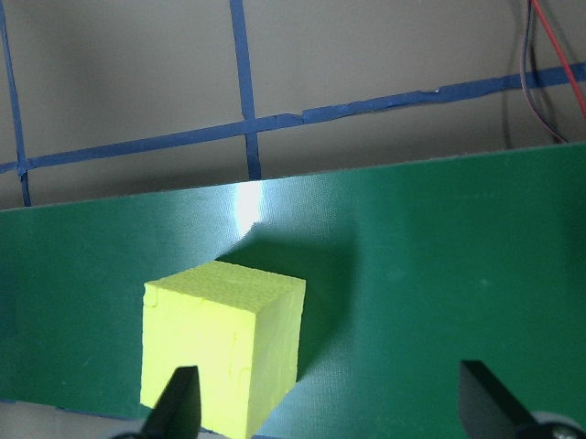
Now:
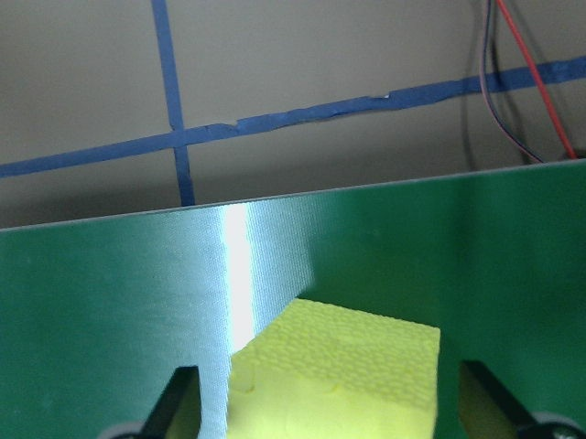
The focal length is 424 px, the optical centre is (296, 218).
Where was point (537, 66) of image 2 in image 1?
[570, 66]
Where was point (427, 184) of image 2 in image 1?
[475, 159]
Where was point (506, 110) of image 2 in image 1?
[542, 103]
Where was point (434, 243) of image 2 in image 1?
[480, 209]
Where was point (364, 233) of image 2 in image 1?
[421, 200]
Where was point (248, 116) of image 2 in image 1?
[312, 107]
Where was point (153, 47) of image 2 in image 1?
[230, 47]
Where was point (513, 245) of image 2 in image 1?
[546, 210]
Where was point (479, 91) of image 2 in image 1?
[519, 87]
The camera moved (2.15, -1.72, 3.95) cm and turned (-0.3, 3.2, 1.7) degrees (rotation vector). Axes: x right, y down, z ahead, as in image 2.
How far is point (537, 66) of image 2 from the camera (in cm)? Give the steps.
Same point in image 1: (570, 66)
Lens distortion: small
Without the rotation = (570, 66) rotated by (0.3, -3.2, -1.7) degrees = (534, 61)
Parallax in y = 61 − 66 = -5 px, too small to triangulate
Estimated depth ≈ 20.1 cm
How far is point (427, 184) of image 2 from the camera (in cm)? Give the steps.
Same point in image 1: (475, 159)
Lens distortion: small
Without the rotation = (475, 159) rotated by (0.3, -3.2, -1.7) degrees = (446, 153)
Parallax in y = 153 − 184 = -31 px
Pixels from centre = 153 − 218 = -65 px
Depth = (focal length × move down − pixels from centre × move ahead) / parallax = (424 × (-1.72) − (-65) × 3.95) / (-31) = (-729.28 − (-256.75)) / (-31) = -472.53 / (-31) = 15.2 cm
